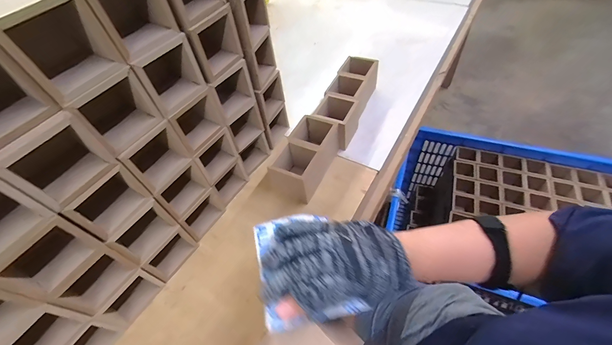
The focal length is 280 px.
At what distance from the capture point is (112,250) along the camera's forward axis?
289 mm

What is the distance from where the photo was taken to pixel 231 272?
14.68 inches

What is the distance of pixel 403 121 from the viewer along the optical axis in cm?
49.5

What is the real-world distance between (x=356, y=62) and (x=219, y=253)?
0.42m

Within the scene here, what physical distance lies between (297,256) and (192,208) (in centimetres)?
18.6

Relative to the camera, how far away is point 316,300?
0.23 meters

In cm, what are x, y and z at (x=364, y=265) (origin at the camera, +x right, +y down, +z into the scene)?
(5.2, 8.2, 24.7)

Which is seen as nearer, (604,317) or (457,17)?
(604,317)

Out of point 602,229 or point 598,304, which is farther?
point 602,229

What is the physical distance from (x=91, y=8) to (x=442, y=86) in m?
1.69

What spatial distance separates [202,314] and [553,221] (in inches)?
15.95

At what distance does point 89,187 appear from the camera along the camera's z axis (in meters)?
0.25

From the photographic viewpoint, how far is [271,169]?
0.40m

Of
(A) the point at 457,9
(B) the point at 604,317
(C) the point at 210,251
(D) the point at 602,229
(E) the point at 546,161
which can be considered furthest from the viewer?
(E) the point at 546,161

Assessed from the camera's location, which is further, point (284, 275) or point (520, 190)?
point (520, 190)

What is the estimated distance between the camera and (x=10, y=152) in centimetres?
19.5

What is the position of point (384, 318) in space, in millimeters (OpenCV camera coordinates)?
(122, 227, 436)

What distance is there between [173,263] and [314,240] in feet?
0.75

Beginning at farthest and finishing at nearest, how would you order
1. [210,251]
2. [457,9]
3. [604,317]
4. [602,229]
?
[457,9] → [210,251] → [602,229] → [604,317]

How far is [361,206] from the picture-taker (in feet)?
1.37

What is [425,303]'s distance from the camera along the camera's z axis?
429 mm

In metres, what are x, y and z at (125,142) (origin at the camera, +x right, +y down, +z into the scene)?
(-0.177, -0.029, 0.273)

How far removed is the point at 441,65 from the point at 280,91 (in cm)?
38.0
